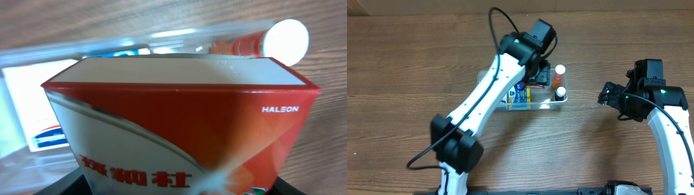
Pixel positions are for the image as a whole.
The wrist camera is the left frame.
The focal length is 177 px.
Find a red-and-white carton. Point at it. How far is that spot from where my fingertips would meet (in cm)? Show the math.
Where the fingertips would meet: at (172, 160), depth ≈ 9.5 cm
Red-and-white carton: at (179, 124), depth ≈ 4.9 cm
Ahead = object depth - fingertip depth = 4.9 - 9.5 = -4.6 cm
Right of the fingertips ≈ 0.2 cm
Down from the fingertips ≈ -2.6 cm
Total distance = √(ahead² + right² + down²) = √((-4.6)² + 0.2² + (-2.6)²) = 5.3 cm
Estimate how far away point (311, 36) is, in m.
0.280
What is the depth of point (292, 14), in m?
0.268
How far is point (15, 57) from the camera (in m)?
0.234
